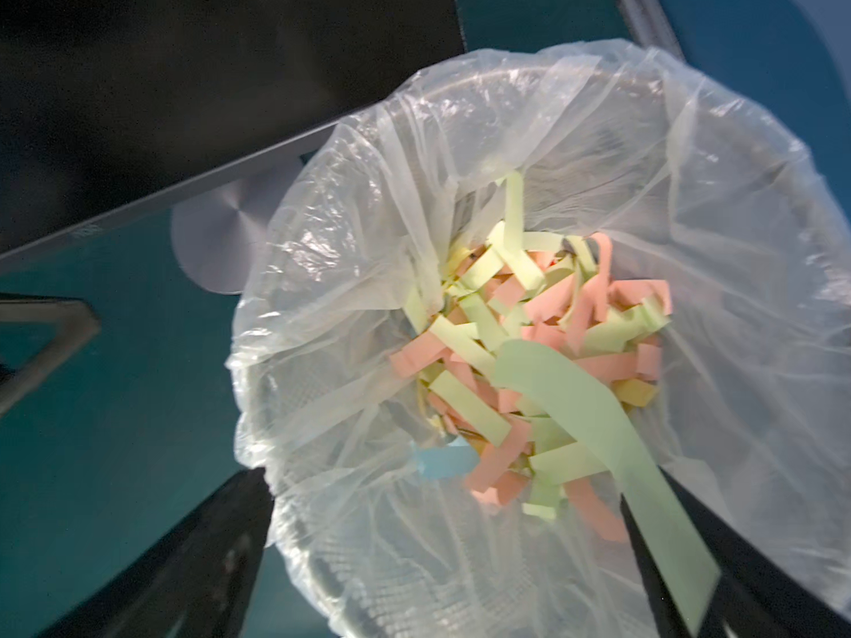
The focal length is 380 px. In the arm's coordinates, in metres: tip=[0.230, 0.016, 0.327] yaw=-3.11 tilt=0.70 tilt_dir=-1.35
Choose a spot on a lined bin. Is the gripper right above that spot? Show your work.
Lined bin: pixel (782, 201)
Spot straight below the gripper: (485, 411)
Gap right in the picture ≈ 0.122 m
Gap up in the picture ≈ 0.087 m
Picture right, in the arm's axes = (cos(yaw), sin(yaw)) = (cos(-3.11), sin(-3.11)) = (-1.000, -0.032)
Picture up, in the arm's axes = (-sin(yaw), cos(yaw)) = (0.032, -1.000)
Move = gap right × picture right + gap up × picture up = 0.122 × (-1.000, -0.032) + 0.087 × (0.032, -1.000) = (-0.119, -0.091) m
Target = tip + move = (0.230, 0.016) + (-0.119, -0.091) = (0.111, -0.075) m
Distance to move = √((-0.119)² + (-0.091)²) = 0.150 m
Lined up (within 0.02 m)? 0.150 ≥ 0.02, so no
